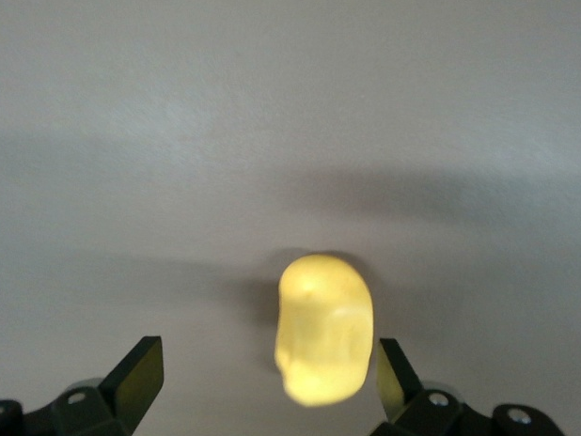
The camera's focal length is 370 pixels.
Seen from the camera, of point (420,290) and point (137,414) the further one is point (420,290).
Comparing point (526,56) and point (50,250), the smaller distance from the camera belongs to point (526,56).
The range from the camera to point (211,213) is 23.7 cm.
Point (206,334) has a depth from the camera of 24.9 cm.
